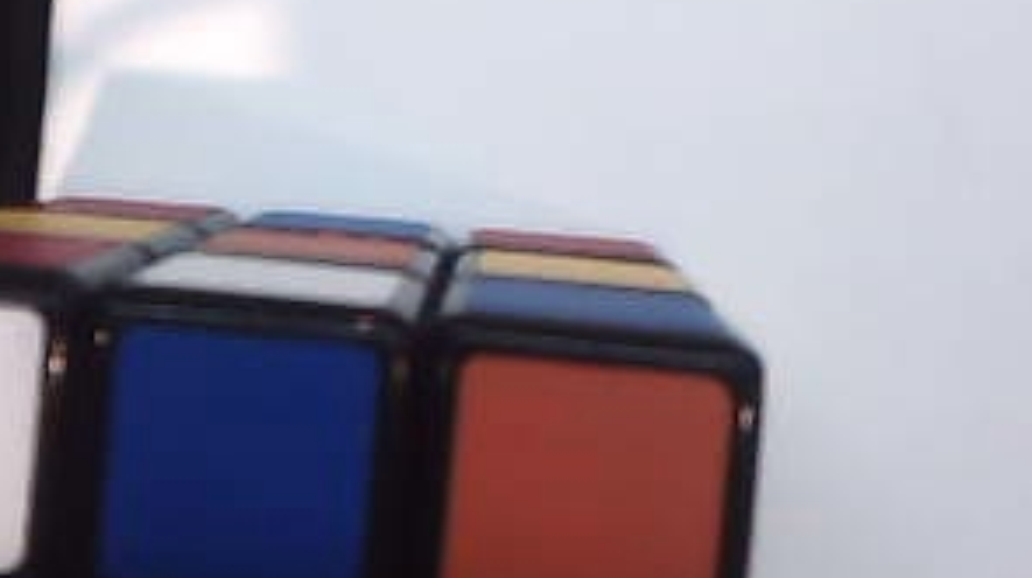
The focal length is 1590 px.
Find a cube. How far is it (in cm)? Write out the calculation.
Location: (596, 404)
Edge pixels: (433, 449), (750, 475)
Size in pixels = √((750 − 433)² + (475 − 449)²) = 318 px
Actual size ≈ 1.7 cm
Depth = focal length × actual size ÷ size in pixels = 1590 × 1.7 ÷ 318 = 8.5 cm
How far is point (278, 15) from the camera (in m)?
0.146
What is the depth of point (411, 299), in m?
0.097
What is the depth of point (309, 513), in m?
0.089
